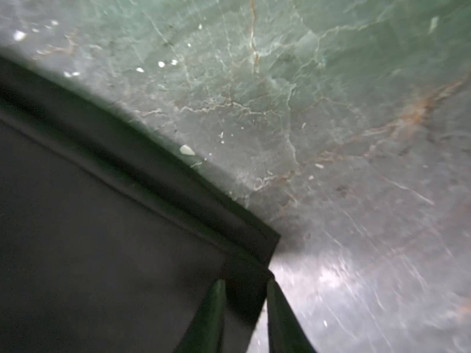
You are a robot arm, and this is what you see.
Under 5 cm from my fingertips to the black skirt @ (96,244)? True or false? False
